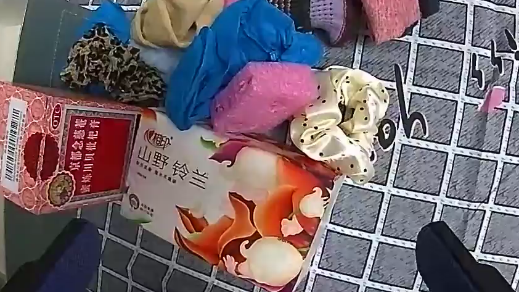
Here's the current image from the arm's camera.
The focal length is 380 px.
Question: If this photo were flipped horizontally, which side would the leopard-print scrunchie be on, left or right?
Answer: right

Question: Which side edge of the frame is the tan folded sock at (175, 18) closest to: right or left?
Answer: left

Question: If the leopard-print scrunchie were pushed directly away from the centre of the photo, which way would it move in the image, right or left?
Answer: left

